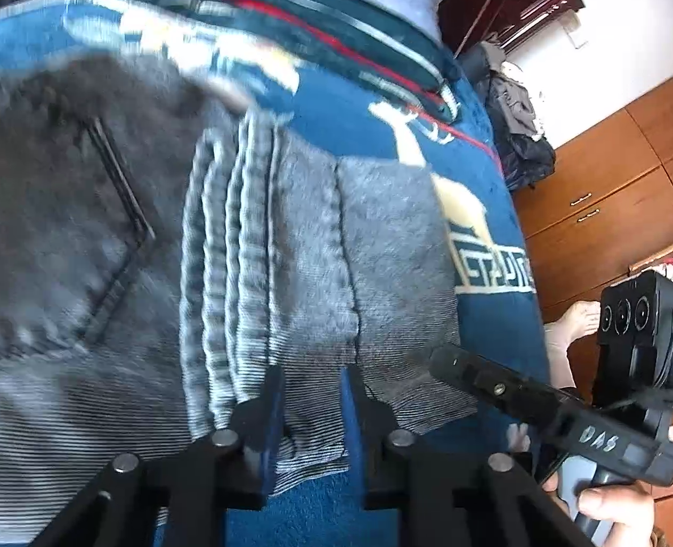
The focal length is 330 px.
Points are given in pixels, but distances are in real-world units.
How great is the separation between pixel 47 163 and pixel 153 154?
57 mm

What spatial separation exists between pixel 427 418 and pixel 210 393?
13.0 cm

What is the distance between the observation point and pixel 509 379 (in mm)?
133

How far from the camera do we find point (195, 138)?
0.496ft

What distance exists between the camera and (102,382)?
9.3 cm

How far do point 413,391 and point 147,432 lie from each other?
0.142 meters

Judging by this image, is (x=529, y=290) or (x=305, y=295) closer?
(x=305, y=295)

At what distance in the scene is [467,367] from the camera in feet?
0.482

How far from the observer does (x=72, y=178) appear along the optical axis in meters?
0.090

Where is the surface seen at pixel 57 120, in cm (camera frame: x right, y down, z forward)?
(-10.6, -6.3, 8.2)

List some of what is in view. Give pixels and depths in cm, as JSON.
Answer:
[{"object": "blue blanket", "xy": [315, 537], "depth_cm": 12.2}, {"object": "pants", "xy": [113, 264], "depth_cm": 10.9}]

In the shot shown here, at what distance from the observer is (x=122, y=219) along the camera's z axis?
11.2 centimetres

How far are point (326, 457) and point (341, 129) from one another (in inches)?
9.84

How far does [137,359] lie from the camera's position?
0.344 ft

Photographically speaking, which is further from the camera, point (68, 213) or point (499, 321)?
point (499, 321)

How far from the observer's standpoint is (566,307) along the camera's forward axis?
3.941 feet

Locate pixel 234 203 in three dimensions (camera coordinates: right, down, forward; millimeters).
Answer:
(-48, -34, 148)

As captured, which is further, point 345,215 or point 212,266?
point 345,215
